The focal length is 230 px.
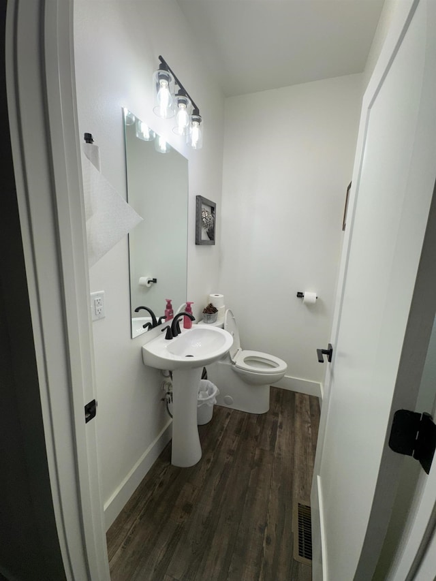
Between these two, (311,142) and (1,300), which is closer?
(1,300)

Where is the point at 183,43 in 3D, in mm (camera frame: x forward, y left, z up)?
(1472, 221, 1588)

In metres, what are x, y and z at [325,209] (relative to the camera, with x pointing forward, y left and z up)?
(2.06, -0.97, 0.73)

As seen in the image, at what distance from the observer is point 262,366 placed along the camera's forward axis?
221 cm

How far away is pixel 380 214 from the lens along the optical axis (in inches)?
25.4

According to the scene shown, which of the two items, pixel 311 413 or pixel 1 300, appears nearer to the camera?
pixel 1 300

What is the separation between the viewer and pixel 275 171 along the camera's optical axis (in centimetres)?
216

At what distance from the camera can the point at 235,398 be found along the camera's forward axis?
2.08 m

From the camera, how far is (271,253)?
2287 millimetres

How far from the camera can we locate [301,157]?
2064mm

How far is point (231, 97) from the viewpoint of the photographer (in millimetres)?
2186

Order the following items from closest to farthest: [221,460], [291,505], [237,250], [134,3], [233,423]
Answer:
[134,3] < [291,505] < [221,460] < [233,423] < [237,250]

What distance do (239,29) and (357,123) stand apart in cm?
111

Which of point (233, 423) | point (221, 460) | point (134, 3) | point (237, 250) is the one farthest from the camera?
point (237, 250)

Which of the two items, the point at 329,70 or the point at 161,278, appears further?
the point at 329,70

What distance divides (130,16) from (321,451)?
2318 mm

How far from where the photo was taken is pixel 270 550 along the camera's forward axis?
3.65 ft

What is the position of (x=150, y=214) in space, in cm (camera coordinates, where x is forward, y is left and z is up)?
(137, 40, 46)

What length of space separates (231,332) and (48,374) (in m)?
1.79

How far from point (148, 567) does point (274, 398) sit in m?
1.54

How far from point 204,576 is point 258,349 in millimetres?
1689

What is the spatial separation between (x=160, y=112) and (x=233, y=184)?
3.97 ft

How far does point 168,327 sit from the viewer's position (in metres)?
1.52
